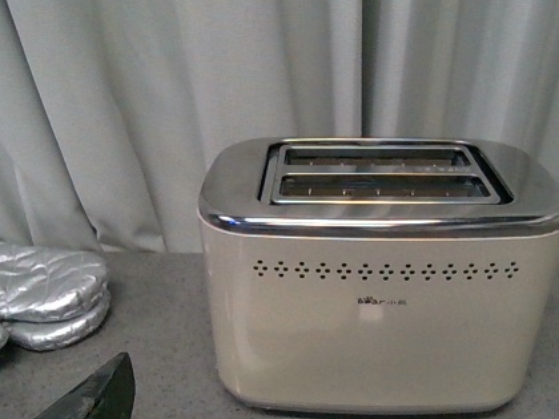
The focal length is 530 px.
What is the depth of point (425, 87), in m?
0.56
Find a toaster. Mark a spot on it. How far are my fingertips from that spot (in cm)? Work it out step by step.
Where the fingertips would meet: at (340, 367), depth: about 10.0 cm
Toaster: at (382, 268), depth: about 32.8 cm
Forward = object depth - fingertip depth = 32.8 - 10.0 = 22.8 cm
Right of the fingertips: about 4.4 cm
Down from the fingertips: about -1.0 cm
Straight-line distance = sqrt(forward^2 + right^2 + down^2) = sqrt(22.8^2 + 4.4^2 + (-1.0)^2) = 23.2 cm
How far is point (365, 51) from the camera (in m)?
0.52
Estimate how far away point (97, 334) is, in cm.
50.5
